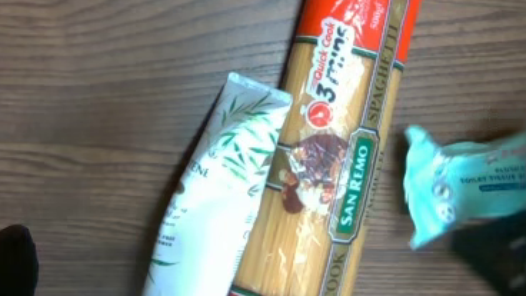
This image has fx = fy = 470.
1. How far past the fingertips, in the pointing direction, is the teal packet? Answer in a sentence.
Moving straight along its axis, the tool tip reaches the level of the teal packet after 19.5 cm.
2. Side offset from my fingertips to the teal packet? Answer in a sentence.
Laterally, the teal packet lies away from the gripper tips by 13.9 cm to the right.
